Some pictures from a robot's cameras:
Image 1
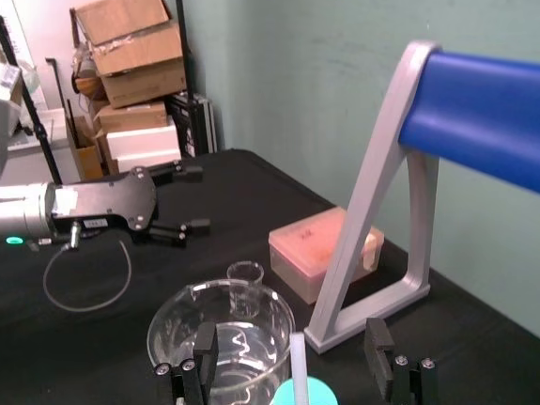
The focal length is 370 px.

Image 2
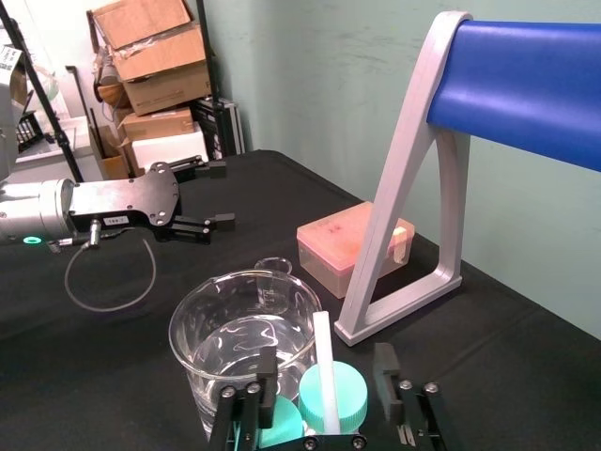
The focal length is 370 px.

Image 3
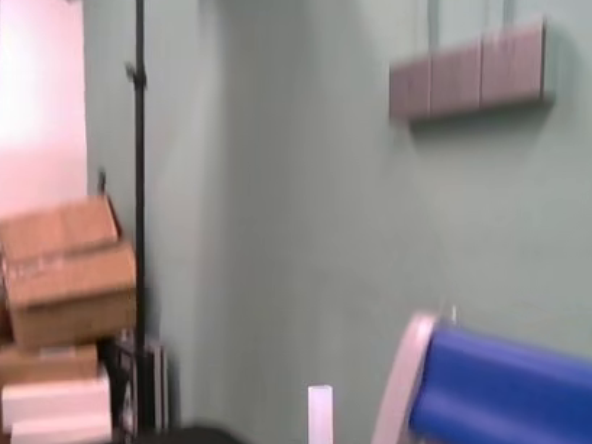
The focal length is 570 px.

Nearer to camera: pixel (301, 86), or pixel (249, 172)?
pixel (301, 86)
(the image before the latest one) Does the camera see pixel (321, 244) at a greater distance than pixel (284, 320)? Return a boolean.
True
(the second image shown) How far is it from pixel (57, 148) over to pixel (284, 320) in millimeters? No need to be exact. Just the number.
1112
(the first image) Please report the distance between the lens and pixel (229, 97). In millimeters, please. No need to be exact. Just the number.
1538
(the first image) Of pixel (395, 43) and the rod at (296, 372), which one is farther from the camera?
pixel (395, 43)
